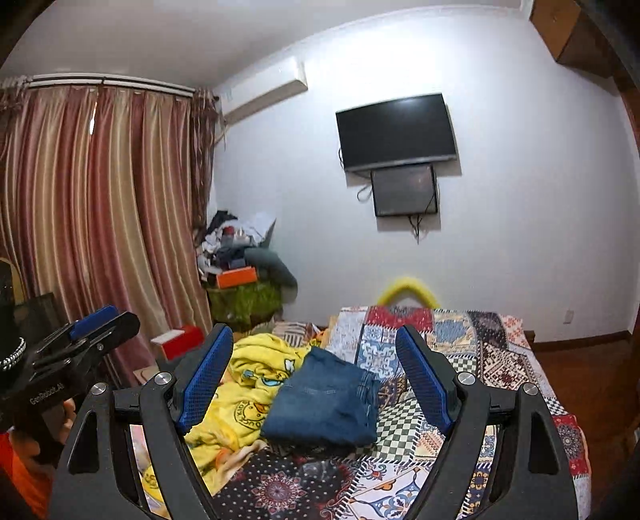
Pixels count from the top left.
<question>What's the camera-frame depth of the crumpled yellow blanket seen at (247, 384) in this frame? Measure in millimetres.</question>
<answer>645</answer>
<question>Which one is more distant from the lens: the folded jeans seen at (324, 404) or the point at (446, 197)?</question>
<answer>point at (446, 197)</answer>
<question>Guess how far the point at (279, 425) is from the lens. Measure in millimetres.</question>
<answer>420</answer>
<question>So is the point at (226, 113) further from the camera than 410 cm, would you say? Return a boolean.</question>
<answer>false</answer>
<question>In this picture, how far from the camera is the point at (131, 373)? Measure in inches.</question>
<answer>50</answer>
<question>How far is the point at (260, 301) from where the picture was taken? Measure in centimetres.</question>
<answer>179</answer>
